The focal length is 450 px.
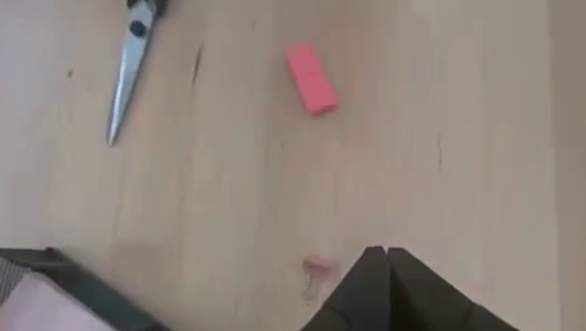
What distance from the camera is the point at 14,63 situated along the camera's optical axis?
33.6 cm

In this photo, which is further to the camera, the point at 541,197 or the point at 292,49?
the point at 292,49

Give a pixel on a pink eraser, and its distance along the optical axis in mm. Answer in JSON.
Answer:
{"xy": [311, 79], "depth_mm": 301}

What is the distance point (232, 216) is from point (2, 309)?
139 mm

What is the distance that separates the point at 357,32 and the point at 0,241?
0.271m

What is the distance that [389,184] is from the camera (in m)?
0.283

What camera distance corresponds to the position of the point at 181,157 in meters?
0.305

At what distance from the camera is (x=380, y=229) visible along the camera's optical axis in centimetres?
27.7

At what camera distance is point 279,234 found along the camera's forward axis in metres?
0.285

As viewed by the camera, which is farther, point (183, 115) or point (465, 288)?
point (183, 115)

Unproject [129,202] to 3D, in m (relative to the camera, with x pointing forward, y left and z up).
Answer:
(0.302, 0.105, -0.025)

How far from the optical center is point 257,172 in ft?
0.971

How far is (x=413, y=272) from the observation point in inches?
3.27

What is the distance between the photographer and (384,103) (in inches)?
11.66

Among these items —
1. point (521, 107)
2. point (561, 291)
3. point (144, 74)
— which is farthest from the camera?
point (144, 74)

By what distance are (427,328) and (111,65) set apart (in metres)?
0.313

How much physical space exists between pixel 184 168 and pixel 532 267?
231mm

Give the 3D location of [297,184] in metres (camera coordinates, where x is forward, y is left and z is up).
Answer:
(0.291, -0.004, -0.013)
